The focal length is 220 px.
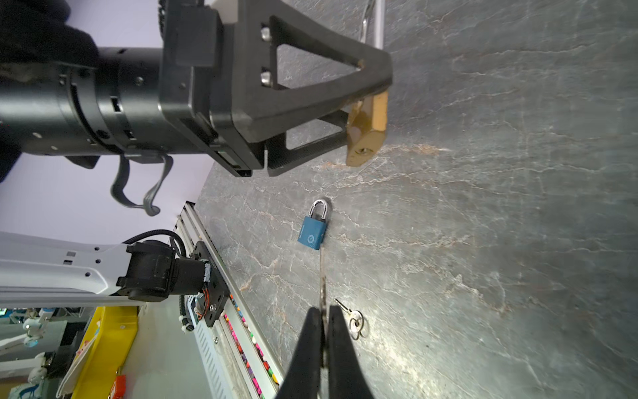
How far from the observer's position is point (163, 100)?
8.7cm

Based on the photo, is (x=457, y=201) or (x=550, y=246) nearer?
(x=550, y=246)

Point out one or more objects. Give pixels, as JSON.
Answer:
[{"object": "key", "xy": [323, 276]}]

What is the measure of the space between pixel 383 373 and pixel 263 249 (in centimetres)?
23.8

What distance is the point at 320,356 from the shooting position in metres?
0.068

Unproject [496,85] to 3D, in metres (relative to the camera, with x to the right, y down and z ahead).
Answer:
(0.165, -0.094, 0.212)

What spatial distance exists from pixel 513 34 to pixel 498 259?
0.663 feet

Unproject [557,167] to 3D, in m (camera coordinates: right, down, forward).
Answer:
(0.177, -0.017, 0.168)

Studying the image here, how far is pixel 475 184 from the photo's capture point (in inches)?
7.88

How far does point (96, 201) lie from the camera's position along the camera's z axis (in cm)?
55.6

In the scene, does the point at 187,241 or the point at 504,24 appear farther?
the point at 187,241

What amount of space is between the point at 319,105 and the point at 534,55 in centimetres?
22.4

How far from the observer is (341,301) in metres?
0.253

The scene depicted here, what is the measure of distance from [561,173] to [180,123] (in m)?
0.248

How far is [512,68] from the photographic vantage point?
0.682 feet

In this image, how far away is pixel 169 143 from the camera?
0.406 feet

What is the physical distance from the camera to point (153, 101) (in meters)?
0.111

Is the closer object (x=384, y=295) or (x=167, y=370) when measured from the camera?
(x=384, y=295)
